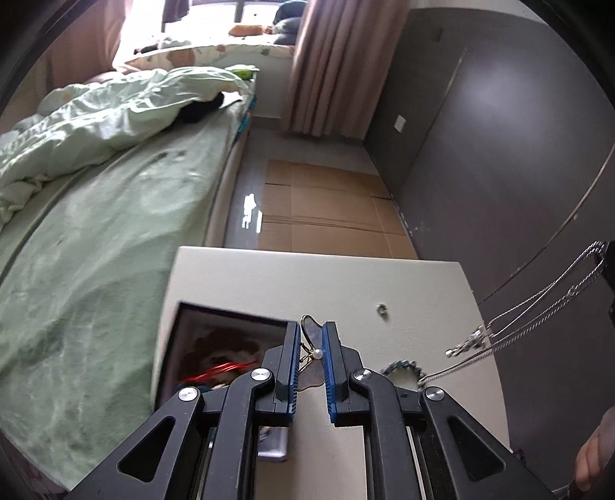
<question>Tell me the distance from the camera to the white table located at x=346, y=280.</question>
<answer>29.4 centimetres</answer>
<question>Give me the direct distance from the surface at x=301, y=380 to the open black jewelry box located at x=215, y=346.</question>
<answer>11.6 centimetres</answer>
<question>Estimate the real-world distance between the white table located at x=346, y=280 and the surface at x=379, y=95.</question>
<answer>151.5 centimetres</answer>
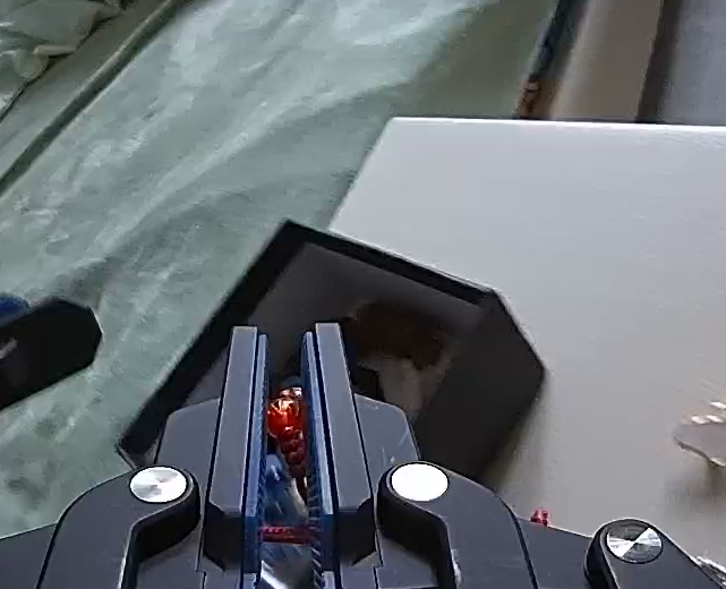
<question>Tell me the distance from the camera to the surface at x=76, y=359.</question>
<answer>15.4 centimetres</answer>
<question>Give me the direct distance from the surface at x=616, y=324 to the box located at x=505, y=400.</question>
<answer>5.1 centimetres</answer>
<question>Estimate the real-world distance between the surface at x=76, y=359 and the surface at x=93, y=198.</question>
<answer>37.8 centimetres</answer>
